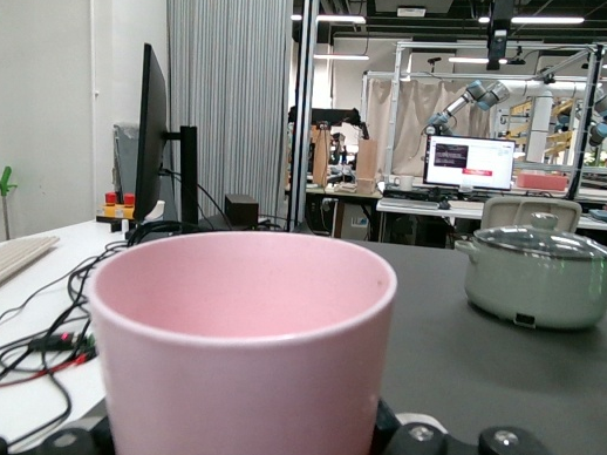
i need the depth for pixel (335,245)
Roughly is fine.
About 126 mm.
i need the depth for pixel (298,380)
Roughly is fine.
About 78 mm.
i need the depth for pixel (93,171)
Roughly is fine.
About 2278 mm.
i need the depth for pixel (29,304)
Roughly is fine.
About 773 mm.
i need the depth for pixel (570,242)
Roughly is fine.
About 827 mm.
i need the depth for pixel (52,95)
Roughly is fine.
About 2262 mm.
